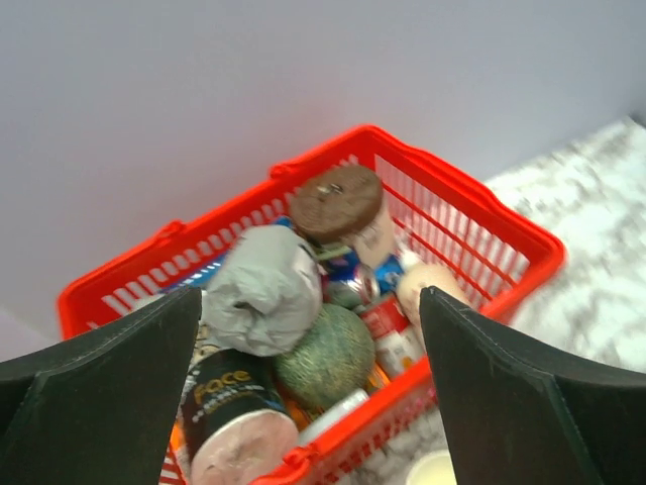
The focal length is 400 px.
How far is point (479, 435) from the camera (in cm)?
9.3
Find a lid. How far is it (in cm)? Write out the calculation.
Location: (337, 202)
Edge pixels: (294, 224), (380, 183)
Apparent span = √((380 - 294)² + (224 - 183)²) = 95 px
Physical span ≈ 11.7 cm
Depth = focal length · physical span / apparent span = 400 · 11.7 / 95 = 49.3 cm
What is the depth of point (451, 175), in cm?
44.8
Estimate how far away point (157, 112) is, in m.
0.449
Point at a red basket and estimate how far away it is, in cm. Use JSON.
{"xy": [501, 257], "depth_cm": 41.5}
